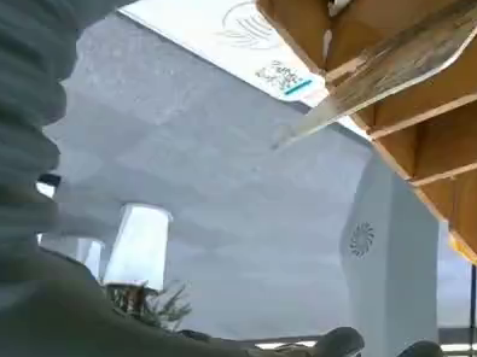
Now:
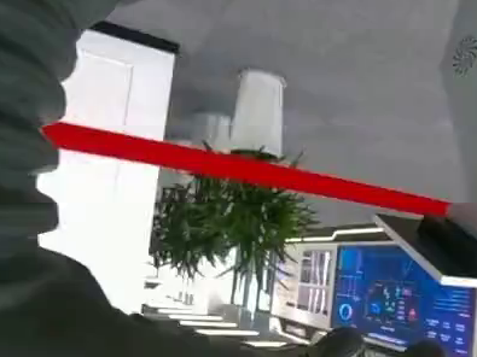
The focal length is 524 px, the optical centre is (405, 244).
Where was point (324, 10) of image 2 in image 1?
[221, 163]
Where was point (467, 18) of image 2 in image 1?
[363, 208]
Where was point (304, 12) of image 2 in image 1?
[202, 163]
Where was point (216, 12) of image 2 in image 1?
[109, 155]
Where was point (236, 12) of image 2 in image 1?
[130, 157]
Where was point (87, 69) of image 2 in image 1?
out of view
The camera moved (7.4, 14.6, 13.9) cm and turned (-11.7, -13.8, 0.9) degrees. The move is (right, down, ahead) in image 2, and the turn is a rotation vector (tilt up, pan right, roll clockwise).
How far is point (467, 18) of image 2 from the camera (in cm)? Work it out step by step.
In image 1: (363, 208)
Lens distortion: small
With the camera's turn undone = (363, 208) rotated by (11.7, 13.8, -0.9) degrees = (490, 96)
Parallax in y = 96 - 18 = 78 px
Pixels from centre = 96 - 244 = -148 px
Depth = (focal length · move down - pixels from centre · move ahead) / parallax = (524 · 14.6 - (-148) · 13.9) / 78 = (7650.4 - (-2057.2)) / 78 = 9707.6 / 78 = 124.5 cm
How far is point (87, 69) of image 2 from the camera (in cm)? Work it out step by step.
In image 1: out of view, so can't triangulate
Depth by eye ≈ 230.2 cm
